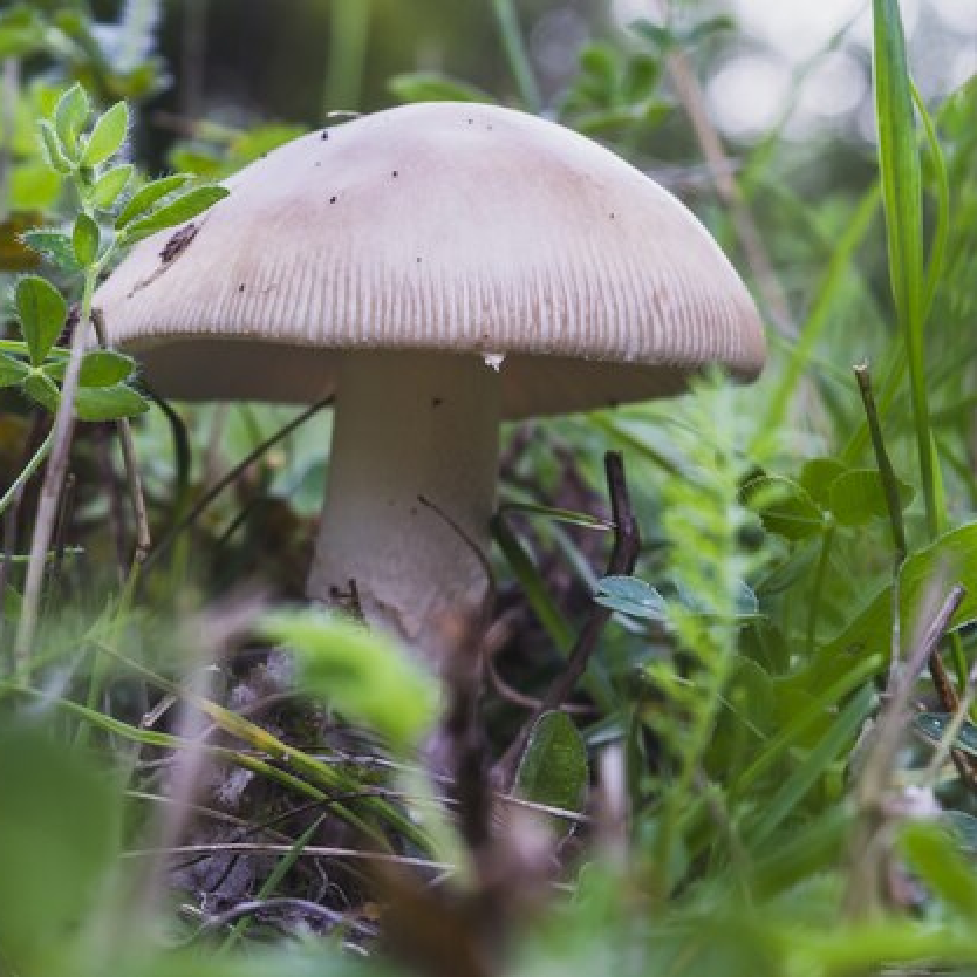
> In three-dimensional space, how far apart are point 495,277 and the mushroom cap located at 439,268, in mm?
About 7 mm, straight-line.
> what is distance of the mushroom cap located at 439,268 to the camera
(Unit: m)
About 0.253 m from the camera.
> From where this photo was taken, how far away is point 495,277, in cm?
Point 495,277 sits about 25.4 cm away.
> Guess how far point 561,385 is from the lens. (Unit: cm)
I'd say 35.9 cm.
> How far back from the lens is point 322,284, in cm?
I'd say 25.4 cm.
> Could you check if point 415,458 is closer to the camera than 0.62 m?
Yes.
